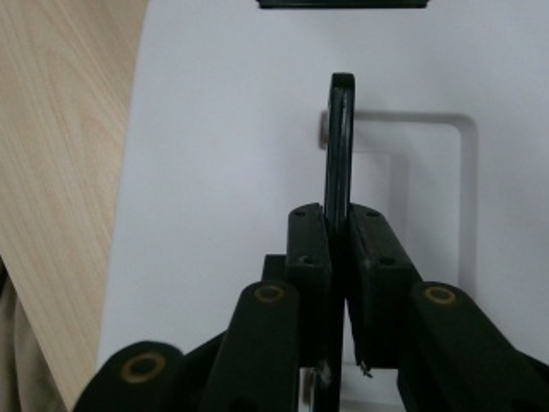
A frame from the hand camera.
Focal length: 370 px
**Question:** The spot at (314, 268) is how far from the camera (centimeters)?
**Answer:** I'd say 7.5 cm.

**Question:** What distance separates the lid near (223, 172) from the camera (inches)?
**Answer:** It's roughly 6.9 in from the lens.

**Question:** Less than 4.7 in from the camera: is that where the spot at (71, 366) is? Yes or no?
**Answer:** no

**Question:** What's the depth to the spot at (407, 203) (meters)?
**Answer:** Close to 0.162 m.

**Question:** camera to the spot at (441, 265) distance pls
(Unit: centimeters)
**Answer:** The depth is 15.8 cm.

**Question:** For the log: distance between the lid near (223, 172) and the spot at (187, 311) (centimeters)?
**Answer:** About 6.5 cm apart.

